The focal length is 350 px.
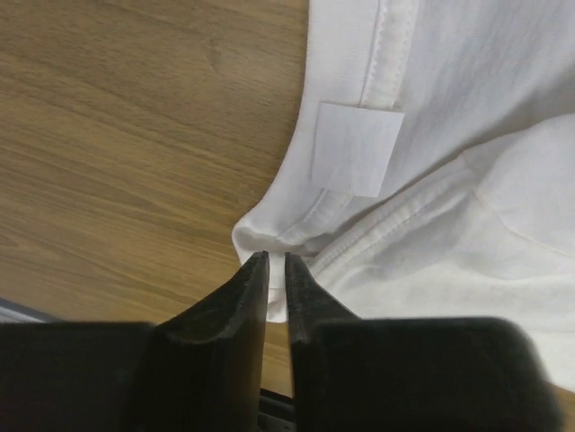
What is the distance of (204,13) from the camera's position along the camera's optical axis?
0.11 m

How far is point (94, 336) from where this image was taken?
3.4cm

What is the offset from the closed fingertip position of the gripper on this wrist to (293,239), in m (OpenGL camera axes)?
(0.007, 0.008, -0.011)

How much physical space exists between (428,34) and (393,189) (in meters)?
0.05

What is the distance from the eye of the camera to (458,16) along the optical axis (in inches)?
3.64

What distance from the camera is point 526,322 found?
157mm

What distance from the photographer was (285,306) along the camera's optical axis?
0.17 m

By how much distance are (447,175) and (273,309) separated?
102mm

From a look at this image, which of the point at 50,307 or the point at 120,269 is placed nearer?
the point at 120,269

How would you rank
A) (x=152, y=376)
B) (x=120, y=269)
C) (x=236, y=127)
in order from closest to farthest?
(x=152, y=376) < (x=236, y=127) < (x=120, y=269)

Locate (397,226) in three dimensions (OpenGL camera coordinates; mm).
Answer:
(41, -2, -134)

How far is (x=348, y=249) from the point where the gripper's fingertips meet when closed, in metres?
0.03

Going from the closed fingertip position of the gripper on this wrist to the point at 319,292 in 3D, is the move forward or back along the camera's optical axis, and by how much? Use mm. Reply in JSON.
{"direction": "back", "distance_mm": 51}

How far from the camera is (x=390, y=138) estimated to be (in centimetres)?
11.6

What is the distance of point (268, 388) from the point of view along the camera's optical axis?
0.972ft

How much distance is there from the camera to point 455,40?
0.10 metres

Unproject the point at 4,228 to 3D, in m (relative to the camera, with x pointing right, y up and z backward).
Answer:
(-0.182, -0.005, -0.221)

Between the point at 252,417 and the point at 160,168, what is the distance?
0.11 metres

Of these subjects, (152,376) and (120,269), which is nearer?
(152,376)

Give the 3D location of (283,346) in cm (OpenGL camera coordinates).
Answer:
(-0.5, -8.6, -24.1)

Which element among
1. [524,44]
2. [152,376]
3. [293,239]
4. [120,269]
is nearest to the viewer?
[152,376]

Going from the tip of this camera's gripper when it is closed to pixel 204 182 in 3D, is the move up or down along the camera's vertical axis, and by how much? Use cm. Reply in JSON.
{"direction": "up", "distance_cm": 3.4}

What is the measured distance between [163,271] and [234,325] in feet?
0.50

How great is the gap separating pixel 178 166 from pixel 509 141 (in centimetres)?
12.5

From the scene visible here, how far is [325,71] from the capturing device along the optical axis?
109 mm

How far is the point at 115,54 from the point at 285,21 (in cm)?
6.5

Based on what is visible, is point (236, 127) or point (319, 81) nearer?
point (319, 81)
